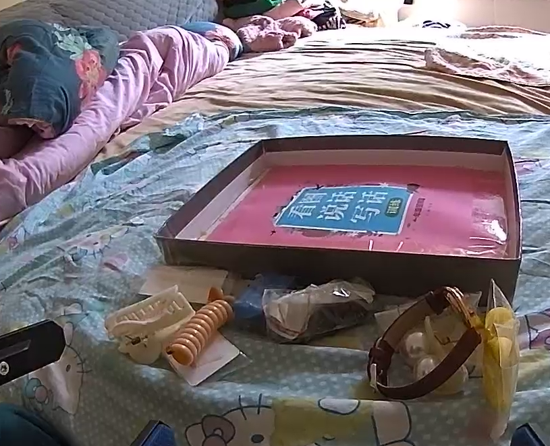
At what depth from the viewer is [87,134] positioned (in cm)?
81.4

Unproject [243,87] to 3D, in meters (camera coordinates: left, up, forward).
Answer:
(0.092, 0.360, 1.059)

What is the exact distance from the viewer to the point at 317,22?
2052mm

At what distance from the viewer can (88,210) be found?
1.933ft

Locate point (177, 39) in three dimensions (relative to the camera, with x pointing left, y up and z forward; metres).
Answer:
(0.313, 0.574, 1.168)

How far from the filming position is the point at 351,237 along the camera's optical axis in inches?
14.08

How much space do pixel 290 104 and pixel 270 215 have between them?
1.509ft

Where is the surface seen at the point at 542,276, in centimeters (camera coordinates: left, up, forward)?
(-20.4, -3.3, 26.9)

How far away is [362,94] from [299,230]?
497 mm

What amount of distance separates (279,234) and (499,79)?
650 mm

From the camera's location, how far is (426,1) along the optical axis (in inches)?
98.32

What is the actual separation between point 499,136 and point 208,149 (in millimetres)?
445

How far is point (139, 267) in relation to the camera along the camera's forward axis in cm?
40.4

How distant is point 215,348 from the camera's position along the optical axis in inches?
10.52

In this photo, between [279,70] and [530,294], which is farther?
[279,70]

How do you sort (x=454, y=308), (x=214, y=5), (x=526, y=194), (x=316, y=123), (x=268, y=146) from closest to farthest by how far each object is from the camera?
(x=454, y=308) → (x=526, y=194) → (x=268, y=146) → (x=316, y=123) → (x=214, y=5)

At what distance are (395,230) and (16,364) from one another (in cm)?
30.6

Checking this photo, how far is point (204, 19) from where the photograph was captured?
81.95 inches

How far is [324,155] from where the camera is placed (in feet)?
1.657

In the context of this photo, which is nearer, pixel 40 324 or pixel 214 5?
pixel 40 324

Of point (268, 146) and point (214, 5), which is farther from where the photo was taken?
point (214, 5)

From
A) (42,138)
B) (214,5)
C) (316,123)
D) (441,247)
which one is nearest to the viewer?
(441,247)

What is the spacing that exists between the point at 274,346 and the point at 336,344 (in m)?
0.041
